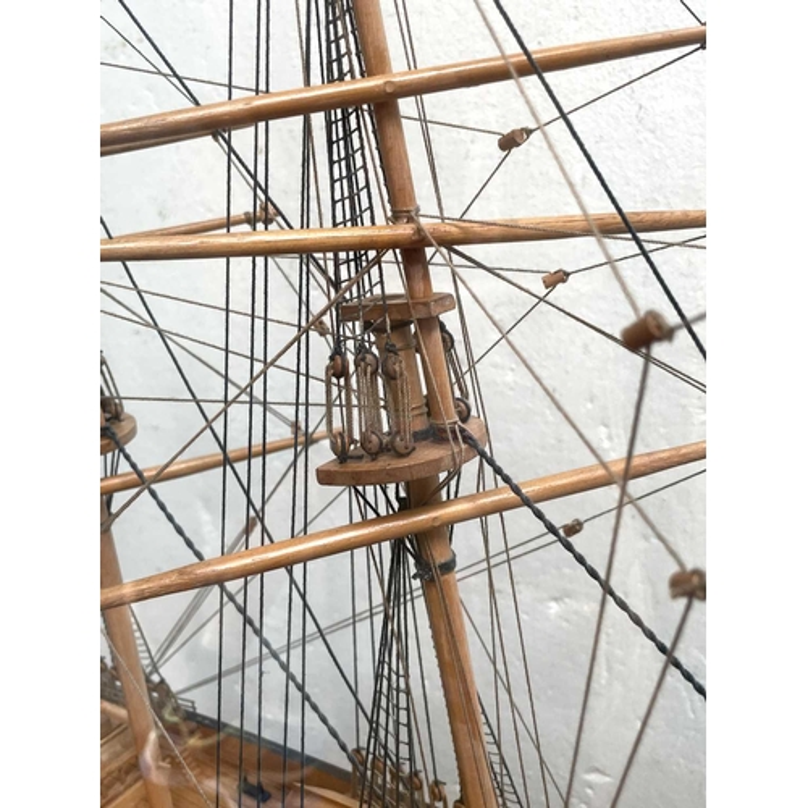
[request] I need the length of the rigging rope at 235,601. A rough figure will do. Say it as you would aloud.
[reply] one hundred seventy-five millimetres
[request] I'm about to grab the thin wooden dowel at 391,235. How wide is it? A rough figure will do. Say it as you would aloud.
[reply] seven millimetres
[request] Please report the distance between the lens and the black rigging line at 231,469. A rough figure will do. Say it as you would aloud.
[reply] five hundred eighty-three millimetres
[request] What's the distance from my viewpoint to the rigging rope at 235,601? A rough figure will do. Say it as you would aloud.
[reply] five hundred twenty millimetres
